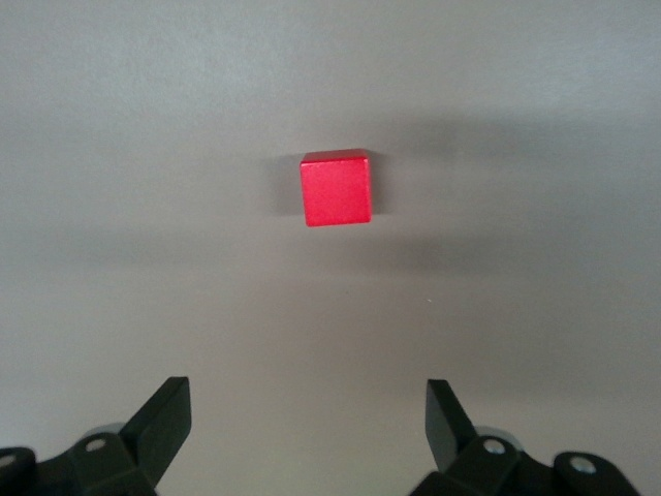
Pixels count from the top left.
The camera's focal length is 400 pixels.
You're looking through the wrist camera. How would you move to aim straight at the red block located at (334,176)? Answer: 0.011 m to the right, 0.106 m up
